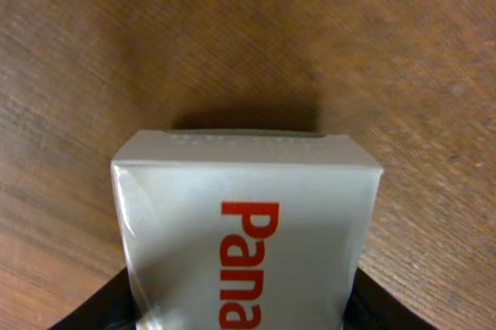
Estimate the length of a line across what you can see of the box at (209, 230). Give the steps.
Actual size ~ 4.9 cm
Edges: (121, 230), (366, 230)
Size in the image = 366 - 121 = 245 px
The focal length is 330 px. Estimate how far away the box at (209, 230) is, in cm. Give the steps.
Distance from the camera = focal length * actual size / size in the image = 330 * 4.9 / 245 = 6.6 cm
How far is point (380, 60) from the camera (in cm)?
9.1
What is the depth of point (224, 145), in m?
0.072
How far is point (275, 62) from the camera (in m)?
0.088
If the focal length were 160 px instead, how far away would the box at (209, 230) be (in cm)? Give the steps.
Distance from the camera = focal length * actual size / size in the image = 160 * 4.9 / 245 = 3.2 cm
